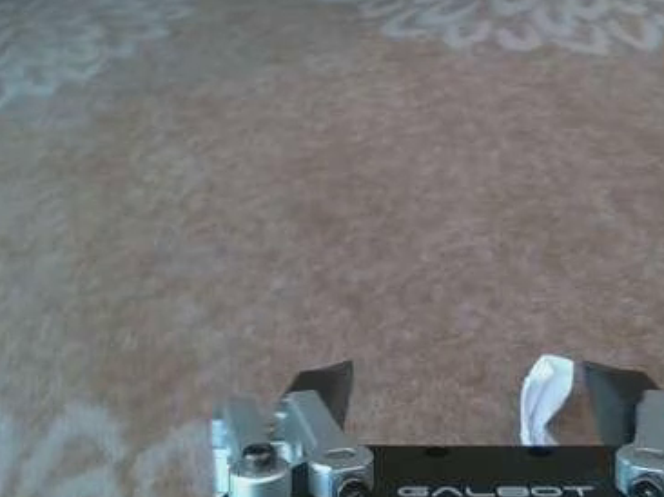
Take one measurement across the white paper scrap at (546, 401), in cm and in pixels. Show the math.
True size ≈ 1.8 cm
Edges: (521, 395), (563, 406)
Apparent size = √((563 − 521)² + (406 − 395)²) = 43 px
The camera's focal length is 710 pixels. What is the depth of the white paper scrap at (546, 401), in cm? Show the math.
Distance from the camera = focal length × true size / apparent size = 710 × 1.8 / 43 = 29.7 cm
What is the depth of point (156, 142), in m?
0.484
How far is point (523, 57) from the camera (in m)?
0.549
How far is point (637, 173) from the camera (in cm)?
42.8
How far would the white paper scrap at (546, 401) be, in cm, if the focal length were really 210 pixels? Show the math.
Distance from the camera = focal length × true size / apparent size = 210 × 1.8 / 43 = 8.8 cm
